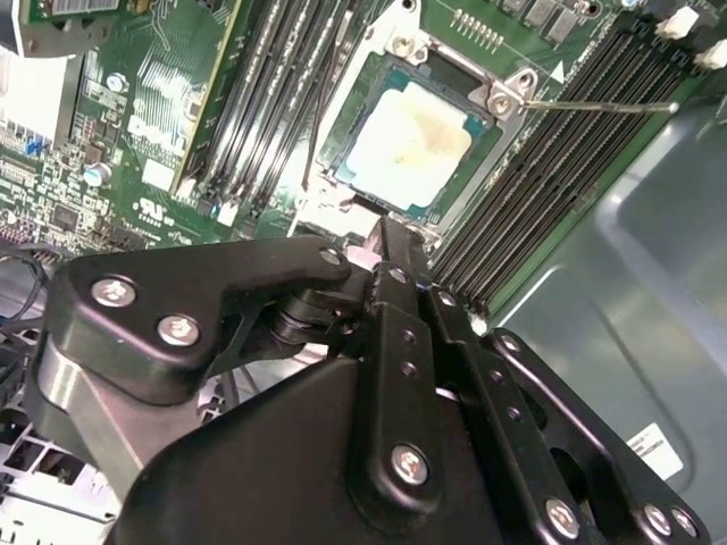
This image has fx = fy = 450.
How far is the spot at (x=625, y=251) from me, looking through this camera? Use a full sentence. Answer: In this image, the depth of the spot at (x=625, y=251) is roughly 0.187 m.
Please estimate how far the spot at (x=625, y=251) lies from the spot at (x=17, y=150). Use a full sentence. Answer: A string stretched from the spot at (x=625, y=251) to the spot at (x=17, y=150) would measure 0.276 m.
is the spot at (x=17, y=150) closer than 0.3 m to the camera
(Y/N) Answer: Y
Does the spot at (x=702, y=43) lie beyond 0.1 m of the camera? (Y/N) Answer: Y
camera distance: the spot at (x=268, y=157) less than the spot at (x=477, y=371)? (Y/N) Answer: N
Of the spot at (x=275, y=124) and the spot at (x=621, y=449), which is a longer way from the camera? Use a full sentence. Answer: From the camera's viewpoint, the farther of the spot at (x=275, y=124) and the spot at (x=621, y=449) is the spot at (x=275, y=124).
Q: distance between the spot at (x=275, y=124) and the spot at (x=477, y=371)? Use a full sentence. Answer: The spot at (x=275, y=124) and the spot at (x=477, y=371) are 0.147 m apart.
